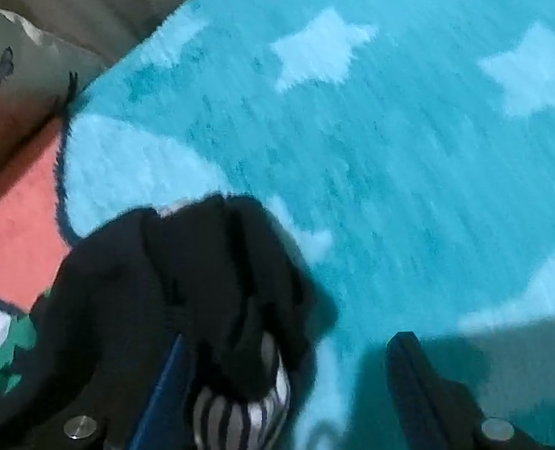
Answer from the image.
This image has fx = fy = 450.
| depth reading for the surface at (127, 126) | 24 cm |
| farther of the surface at (543, 102) and the surface at (38, 214) | The surface at (38, 214) |
| the surface at (497, 354) or the surface at (150, 400) in front | The surface at (150, 400) |
| depth to the surface at (316, 12) | 23 cm |
| the surface at (427, 161) camera distance | 17 cm |
| line length the surface at (38, 214) to the surface at (427, 161) | 22 cm |
